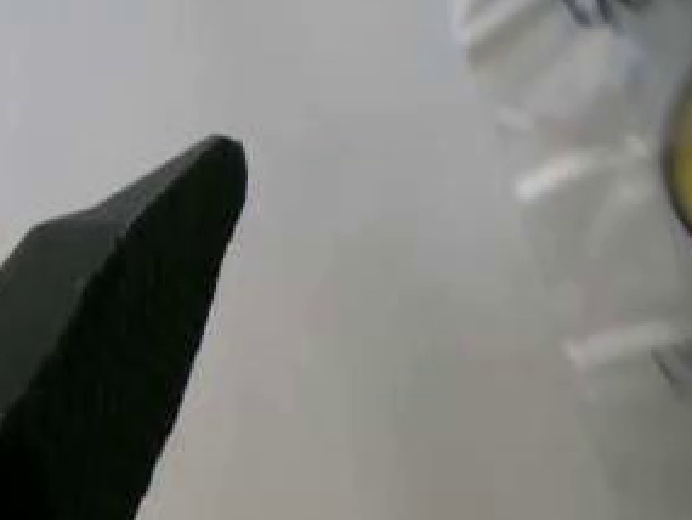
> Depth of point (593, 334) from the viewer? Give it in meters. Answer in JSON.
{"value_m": 0.406}
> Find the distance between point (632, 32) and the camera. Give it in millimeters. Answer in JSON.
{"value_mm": 341}
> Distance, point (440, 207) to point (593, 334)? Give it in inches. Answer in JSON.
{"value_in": 5.7}
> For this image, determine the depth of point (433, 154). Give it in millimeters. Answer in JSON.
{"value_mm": 509}
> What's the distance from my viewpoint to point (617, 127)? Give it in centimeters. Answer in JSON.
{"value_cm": 35.9}
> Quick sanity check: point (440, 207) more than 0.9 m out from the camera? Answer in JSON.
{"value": false}
